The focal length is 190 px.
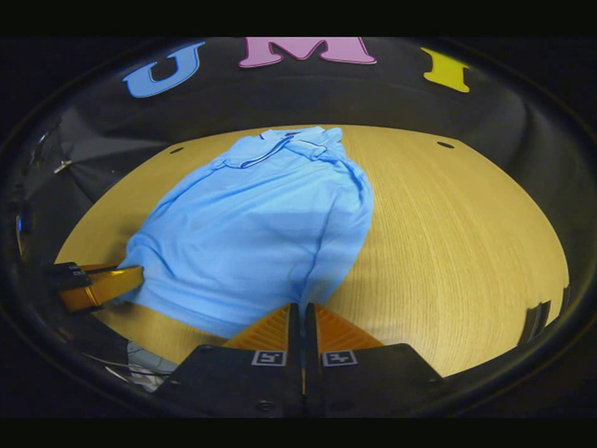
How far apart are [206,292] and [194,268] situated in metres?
0.038

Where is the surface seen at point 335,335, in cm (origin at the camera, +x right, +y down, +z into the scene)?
(2.2, 7.2, 8.9)

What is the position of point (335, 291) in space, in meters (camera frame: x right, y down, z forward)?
(0.034, 0.069, 0.160)

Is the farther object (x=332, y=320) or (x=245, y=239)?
(x=245, y=239)

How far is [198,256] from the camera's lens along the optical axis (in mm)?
197

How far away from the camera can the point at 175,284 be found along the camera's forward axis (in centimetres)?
16.9

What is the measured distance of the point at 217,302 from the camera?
0.157 m

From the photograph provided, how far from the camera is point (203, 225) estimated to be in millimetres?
234

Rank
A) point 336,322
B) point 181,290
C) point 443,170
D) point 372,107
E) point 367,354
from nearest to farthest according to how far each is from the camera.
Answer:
point 367,354 → point 336,322 → point 181,290 → point 443,170 → point 372,107

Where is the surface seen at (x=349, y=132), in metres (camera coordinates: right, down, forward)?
(0.148, -0.308, 0.474)

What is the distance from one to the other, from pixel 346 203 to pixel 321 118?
49.4 cm

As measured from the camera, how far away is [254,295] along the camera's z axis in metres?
0.162

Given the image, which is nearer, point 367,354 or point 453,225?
point 367,354

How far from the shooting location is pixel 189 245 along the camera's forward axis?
8.24 inches

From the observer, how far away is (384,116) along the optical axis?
47.9cm

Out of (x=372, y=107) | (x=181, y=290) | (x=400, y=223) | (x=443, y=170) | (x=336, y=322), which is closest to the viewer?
(x=336, y=322)

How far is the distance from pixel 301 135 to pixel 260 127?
0.256 m

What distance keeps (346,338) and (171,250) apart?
231mm

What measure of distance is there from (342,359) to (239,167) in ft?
1.236

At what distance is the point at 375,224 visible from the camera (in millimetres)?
213

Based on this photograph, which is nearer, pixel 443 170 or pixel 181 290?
pixel 181 290

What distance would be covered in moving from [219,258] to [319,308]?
127mm

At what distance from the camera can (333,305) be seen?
0.150 meters
